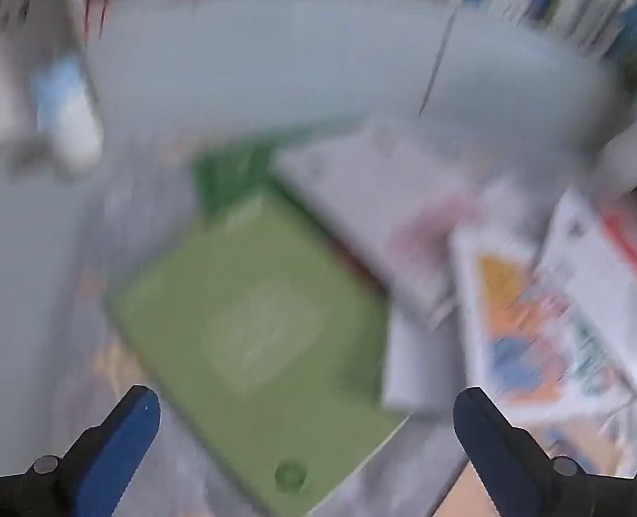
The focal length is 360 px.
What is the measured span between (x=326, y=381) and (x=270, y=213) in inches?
7.43

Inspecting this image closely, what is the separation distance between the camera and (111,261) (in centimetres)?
32.9

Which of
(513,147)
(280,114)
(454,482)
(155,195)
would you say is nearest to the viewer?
(454,482)

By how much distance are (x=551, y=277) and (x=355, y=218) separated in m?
0.238

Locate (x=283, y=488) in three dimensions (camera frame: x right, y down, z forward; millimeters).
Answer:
(-25, 171, 227)

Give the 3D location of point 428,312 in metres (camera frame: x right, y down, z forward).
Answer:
(0.098, 0.046, 0.304)

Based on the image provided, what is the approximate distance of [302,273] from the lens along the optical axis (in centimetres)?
33.8

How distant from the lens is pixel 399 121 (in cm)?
49.7

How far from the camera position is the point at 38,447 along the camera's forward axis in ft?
0.685

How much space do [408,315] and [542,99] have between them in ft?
1.493

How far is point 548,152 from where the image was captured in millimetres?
553

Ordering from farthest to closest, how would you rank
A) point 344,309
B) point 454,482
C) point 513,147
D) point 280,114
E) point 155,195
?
1. point 513,147
2. point 280,114
3. point 155,195
4. point 344,309
5. point 454,482

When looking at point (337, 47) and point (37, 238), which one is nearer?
point (37, 238)

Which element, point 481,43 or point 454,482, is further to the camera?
point 481,43

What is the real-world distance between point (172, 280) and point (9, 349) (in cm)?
19.8

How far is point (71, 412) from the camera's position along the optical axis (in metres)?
0.236

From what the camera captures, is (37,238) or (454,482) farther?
(37,238)

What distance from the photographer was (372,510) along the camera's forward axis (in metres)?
0.224

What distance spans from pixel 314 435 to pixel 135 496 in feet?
0.504

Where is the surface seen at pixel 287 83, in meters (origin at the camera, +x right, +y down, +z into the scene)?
(-0.038, -0.230, 0.429)

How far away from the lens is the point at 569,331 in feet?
1.041

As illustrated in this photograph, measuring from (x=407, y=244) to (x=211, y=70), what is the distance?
319mm

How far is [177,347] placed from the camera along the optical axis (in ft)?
0.928
